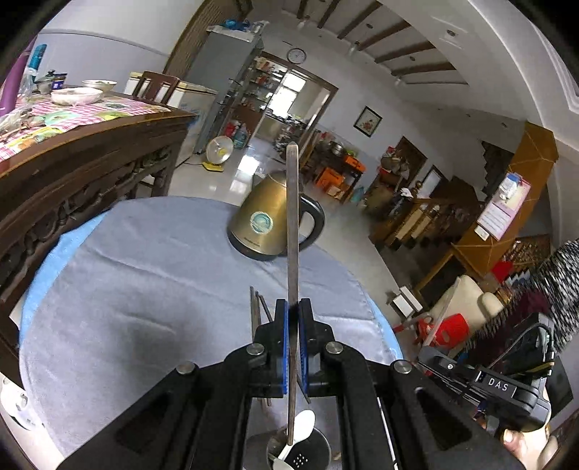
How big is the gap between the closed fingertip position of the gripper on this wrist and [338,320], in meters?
0.433

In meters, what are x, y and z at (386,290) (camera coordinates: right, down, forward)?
(1.074, 0.474, 2.262)

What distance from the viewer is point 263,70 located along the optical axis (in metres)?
3.331

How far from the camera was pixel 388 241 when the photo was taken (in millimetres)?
3149

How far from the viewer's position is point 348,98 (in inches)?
143.79

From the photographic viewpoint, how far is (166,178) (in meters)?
0.797

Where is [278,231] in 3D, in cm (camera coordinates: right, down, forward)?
(-2.6, -3.8, 52.2)

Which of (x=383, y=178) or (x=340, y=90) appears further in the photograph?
(x=383, y=178)

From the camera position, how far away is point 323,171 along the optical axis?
167.16 inches

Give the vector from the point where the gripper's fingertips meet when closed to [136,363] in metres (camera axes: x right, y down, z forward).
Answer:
(-0.212, 0.126, 0.093)

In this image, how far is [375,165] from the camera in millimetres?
4425

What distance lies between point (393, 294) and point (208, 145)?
270.5 centimetres

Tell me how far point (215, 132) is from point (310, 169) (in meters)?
2.087

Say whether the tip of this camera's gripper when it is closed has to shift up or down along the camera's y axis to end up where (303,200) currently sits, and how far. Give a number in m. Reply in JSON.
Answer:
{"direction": "up", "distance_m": 0.147}

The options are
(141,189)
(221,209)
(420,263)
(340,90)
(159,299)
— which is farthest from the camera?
(340,90)

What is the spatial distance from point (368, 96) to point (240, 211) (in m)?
4.643

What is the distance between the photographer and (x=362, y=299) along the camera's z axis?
65.8cm

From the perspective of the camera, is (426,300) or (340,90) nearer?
(426,300)

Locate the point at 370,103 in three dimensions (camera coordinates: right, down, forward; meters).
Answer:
(1.696, -3.008, 3.674)

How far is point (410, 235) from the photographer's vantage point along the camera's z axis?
3.072 m

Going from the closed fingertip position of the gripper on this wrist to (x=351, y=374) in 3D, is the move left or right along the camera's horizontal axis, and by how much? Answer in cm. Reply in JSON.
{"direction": "right", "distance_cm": 2.2}

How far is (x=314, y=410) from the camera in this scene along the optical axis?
30.1 centimetres

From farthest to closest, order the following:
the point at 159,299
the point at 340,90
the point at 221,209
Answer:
the point at 340,90 → the point at 221,209 → the point at 159,299

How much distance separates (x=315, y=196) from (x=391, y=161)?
221.5cm

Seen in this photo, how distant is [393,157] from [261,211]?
16.188ft

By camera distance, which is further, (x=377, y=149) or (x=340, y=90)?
(x=377, y=149)

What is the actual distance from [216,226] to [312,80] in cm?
439.4
